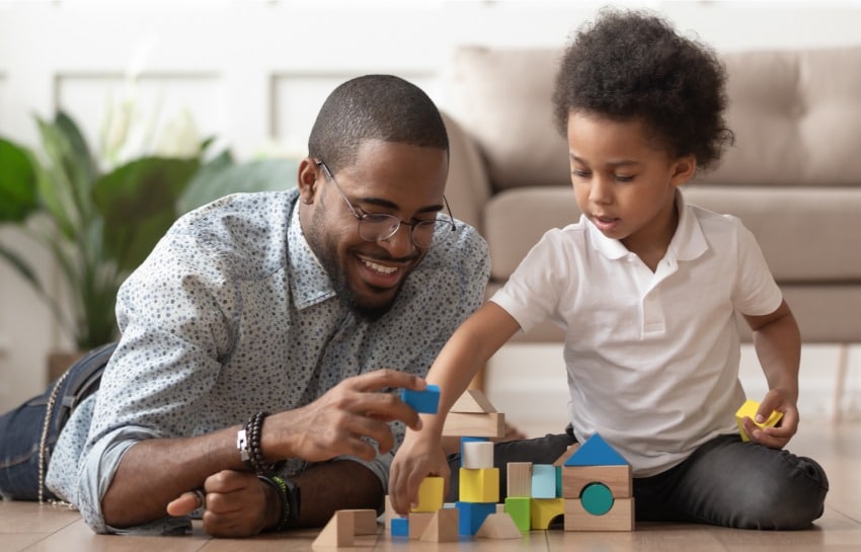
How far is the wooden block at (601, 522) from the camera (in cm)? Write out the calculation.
Edges: (563, 515), (634, 514)
Real size ≈ 6.6 cm
Size in pixels = √((634 - 563)² + (515 - 514)²) = 71 px
Focal length ≈ 2180 px
Distance from the camera = focal length × real size / size in pixels = 2180 × 6.6 / 71 = 202.6 cm
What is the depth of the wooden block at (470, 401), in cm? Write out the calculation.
Edges: (449, 410), (497, 411)
Real size ≈ 4.4 cm
Size in pixels = √((497 - 449)² + (411 - 410)²) = 48 px
Distance from the camera = focal length × real size / size in pixels = 2180 × 4.4 / 48 = 199.8 cm
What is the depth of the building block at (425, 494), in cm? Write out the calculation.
Edges: (428, 476), (428, 513)
Real size ≈ 3.3 cm
Size in pixels = 513 - 476 = 37 px
Distance from the camera = focal length × real size / size in pixels = 2180 × 3.3 / 37 = 194.4 cm
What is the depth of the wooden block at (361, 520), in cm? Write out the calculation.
Edges: (340, 512), (376, 512)
Real size ≈ 3.2 cm
Size in pixels = 376 - 340 = 36 px
Distance from the camera = focal length × real size / size in pixels = 2180 × 3.2 / 36 = 193.8 cm
